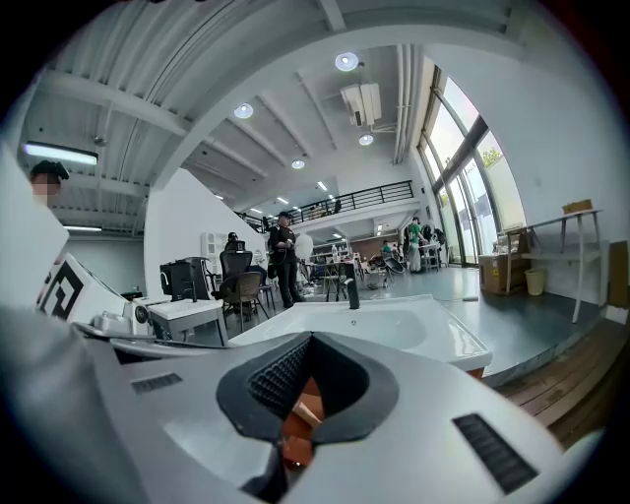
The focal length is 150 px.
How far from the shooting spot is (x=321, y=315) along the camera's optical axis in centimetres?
55.8

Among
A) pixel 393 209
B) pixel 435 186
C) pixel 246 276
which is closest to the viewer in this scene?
pixel 246 276

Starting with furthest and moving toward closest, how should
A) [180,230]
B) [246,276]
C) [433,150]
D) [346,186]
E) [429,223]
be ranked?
1. [346,186]
2. [429,223]
3. [433,150]
4. [180,230]
5. [246,276]

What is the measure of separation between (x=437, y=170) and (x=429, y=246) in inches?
93.59

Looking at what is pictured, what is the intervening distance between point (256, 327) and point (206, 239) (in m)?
3.822

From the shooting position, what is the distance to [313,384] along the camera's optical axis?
0.851 feet

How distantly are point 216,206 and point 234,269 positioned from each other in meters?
3.088

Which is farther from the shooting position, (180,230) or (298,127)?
(298,127)

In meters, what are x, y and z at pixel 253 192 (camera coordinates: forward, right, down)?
(7.167, -3.233, -3.490)

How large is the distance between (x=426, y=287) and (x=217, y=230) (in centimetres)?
505.0

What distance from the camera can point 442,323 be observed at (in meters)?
0.284

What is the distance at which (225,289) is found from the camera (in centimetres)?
148.1

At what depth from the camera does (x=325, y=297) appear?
8.775 ft

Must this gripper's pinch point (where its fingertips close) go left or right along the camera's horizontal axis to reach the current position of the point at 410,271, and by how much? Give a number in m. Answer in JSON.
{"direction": "right", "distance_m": 2.887}

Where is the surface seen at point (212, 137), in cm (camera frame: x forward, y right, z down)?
(381.2, -366.7, -433.7)

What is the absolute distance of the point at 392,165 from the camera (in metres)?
5.265

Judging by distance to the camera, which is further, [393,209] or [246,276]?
[393,209]

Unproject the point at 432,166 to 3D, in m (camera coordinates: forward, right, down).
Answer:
(3.555, 3.736, -2.914)

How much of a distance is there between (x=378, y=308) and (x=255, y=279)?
1.397 meters

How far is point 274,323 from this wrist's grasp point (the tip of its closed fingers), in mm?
464

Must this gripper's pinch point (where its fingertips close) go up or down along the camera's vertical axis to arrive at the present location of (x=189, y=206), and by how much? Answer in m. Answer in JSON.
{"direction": "up", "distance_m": 1.341}

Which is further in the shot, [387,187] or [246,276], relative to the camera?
[387,187]

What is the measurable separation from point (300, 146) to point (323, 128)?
3.731ft

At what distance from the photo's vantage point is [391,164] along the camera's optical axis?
5.275m

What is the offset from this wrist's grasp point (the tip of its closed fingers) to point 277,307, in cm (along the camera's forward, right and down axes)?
(236.6, -64.5, 79.6)

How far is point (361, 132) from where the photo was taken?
459.6cm

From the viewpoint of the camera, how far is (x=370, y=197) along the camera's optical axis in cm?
567.5
